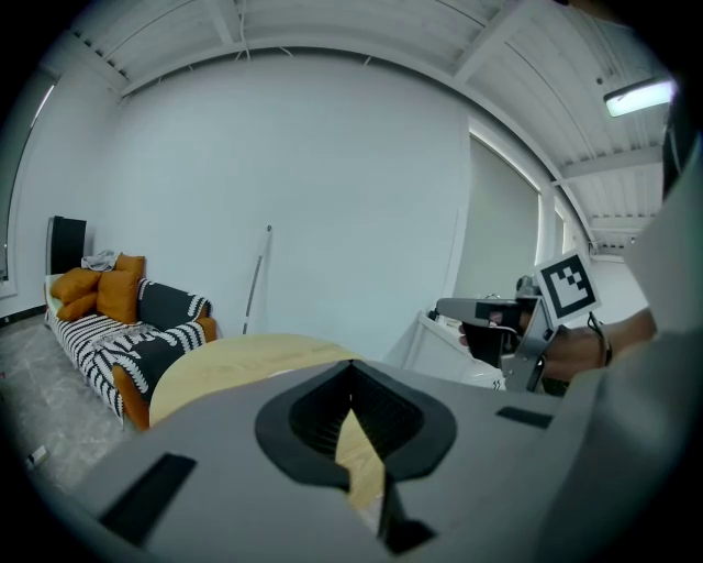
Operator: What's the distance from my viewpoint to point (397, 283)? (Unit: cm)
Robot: 97.2 cm.
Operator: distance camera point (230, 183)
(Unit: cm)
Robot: 76.2 cm.
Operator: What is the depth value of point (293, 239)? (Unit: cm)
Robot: 86.1 cm.
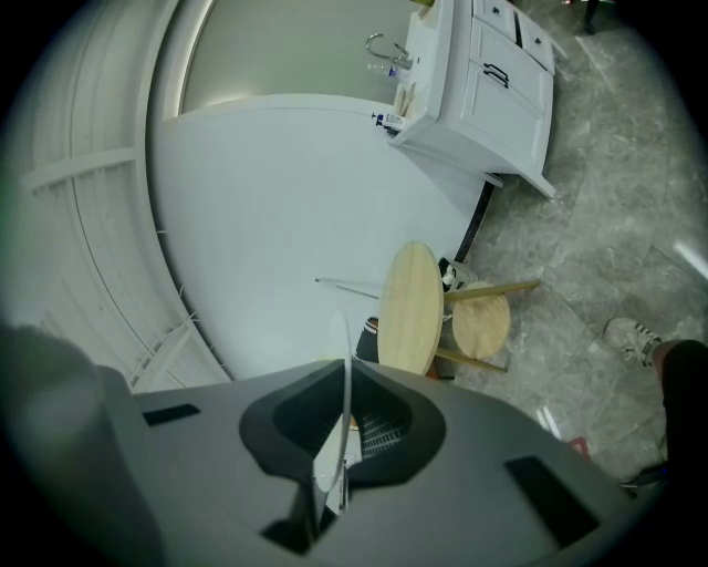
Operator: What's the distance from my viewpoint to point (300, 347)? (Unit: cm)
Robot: 178.0 cm.
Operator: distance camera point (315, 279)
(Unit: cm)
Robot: 128.1 cm.
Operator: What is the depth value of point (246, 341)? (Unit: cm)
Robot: 178.6 cm.
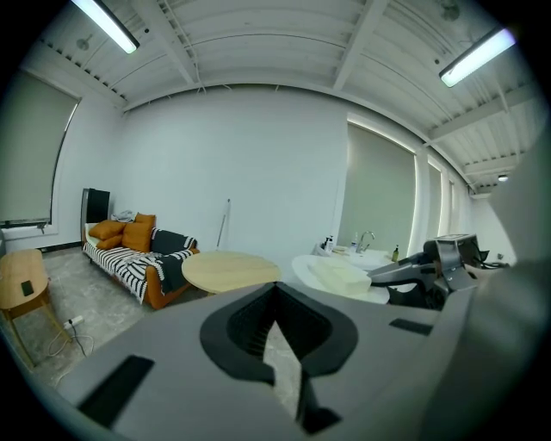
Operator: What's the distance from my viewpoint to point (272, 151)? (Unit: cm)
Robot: 129.4 cm.
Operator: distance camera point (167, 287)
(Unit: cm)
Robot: 78.3 cm.
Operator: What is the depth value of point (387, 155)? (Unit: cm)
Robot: 134.7 cm.
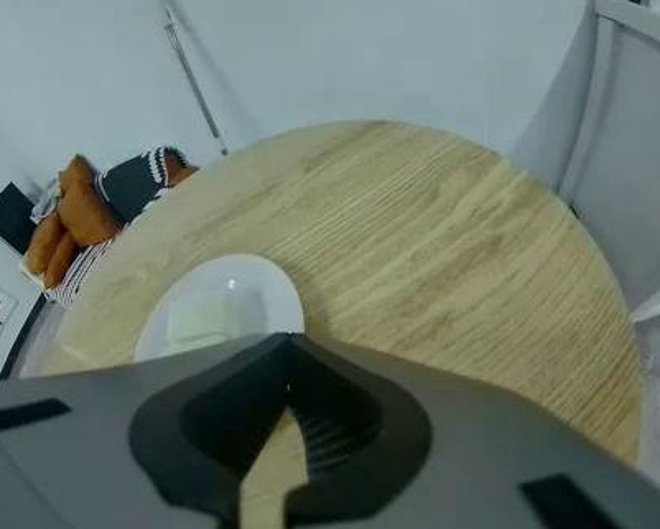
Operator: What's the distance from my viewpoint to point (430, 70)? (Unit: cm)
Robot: 45.3 cm.
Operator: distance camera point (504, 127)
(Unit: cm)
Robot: 54.4 cm.
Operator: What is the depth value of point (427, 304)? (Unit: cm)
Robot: 14.7 cm.
